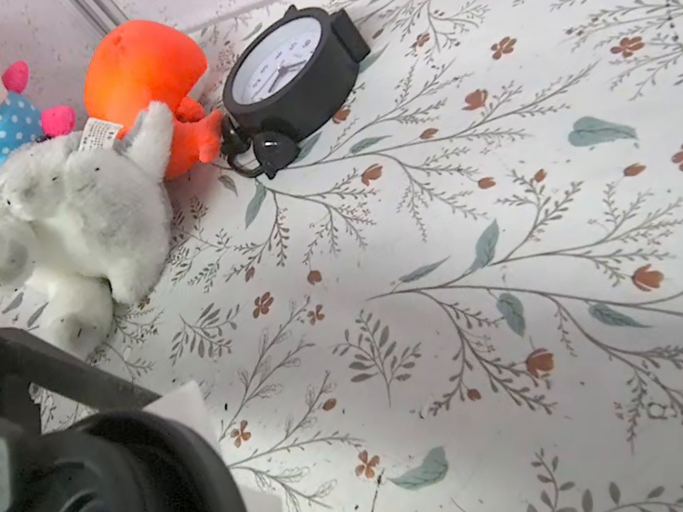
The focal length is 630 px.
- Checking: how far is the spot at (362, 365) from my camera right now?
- Around 13.2 in.
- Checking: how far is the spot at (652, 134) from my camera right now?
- Around 12.7 in.
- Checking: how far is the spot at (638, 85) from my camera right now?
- Around 13.4 in.
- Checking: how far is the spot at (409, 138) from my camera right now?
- Around 16.2 in.
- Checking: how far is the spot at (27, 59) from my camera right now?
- Around 28.9 in.
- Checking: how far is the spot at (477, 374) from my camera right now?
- Around 11.9 in.
